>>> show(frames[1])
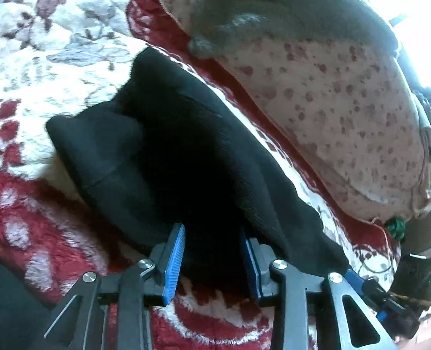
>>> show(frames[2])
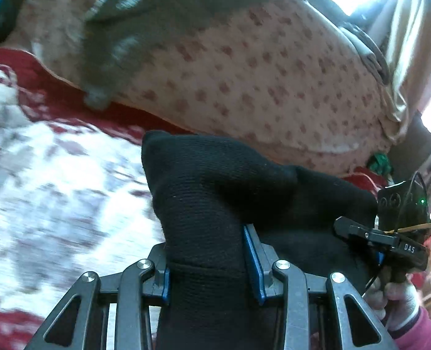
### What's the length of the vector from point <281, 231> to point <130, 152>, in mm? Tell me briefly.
I'd say 248 millimeters.

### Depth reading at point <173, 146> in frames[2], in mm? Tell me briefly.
Its depth is about 112 millimeters.

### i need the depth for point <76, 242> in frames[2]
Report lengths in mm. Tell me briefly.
About 145 millimeters from the camera.

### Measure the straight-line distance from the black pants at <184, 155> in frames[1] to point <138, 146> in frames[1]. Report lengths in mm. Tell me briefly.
Roughly 33 millimeters.

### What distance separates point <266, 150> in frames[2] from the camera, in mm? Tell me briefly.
It's roughly 495 millimeters from the lens.

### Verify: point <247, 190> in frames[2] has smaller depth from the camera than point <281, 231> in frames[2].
yes

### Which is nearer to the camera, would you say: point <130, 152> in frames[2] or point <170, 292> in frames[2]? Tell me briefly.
It's point <170, 292> in frames[2].

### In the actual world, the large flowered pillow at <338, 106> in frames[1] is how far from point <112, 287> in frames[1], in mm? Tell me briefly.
About 599 millimeters apart.

